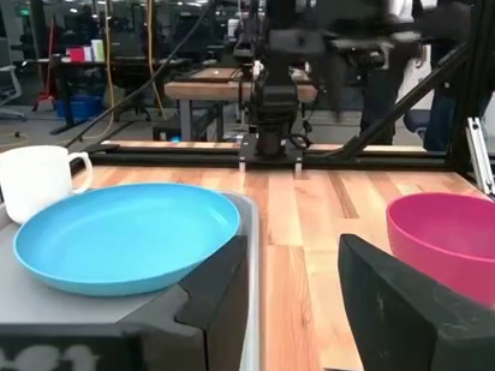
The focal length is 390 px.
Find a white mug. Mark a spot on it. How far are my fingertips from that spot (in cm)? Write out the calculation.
Where the fingertips would meet: pixel (298, 253), depth ≈ 11.0 cm
White mug: pixel (31, 167), depth ≈ 50.9 cm
Forward = object depth − fingertip depth = 50.9 − 11.0 = 39.9 cm
Right of the fingertips ≈ -31.4 cm
Down from the fingertips ≈ -4.3 cm
Distance = √(forward² + right² + down²) = √(39.9² + (-31.4)² + (-4.3)²) = 51.0 cm
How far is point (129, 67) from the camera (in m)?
4.026
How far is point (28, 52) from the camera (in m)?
4.246
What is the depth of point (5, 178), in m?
0.509
